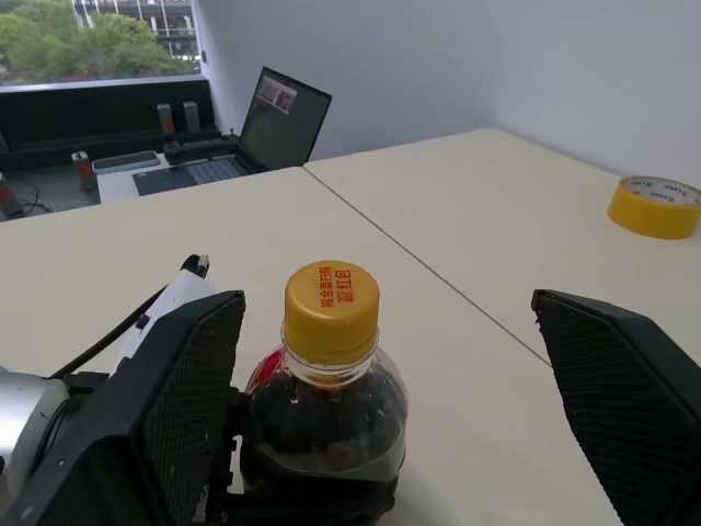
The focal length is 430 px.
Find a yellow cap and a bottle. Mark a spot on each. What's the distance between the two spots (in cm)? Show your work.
Yellow cap: at (332, 296), depth ≈ 11.9 cm
Bottle: at (326, 393), depth ≈ 13.5 cm
Difference in the image plane ≈ 3.2 cm
Depth difference = 13.5 − 11.9 = 1.6 cm
Total distance = √(difference in the image plane² + depth difference²) = √(3.2² + 1.6²) = 3.6 cm
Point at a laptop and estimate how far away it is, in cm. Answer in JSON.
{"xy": [288, 110], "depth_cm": 87.3}
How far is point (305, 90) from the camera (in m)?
0.84
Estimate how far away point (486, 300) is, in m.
0.38
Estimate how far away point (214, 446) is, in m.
0.08
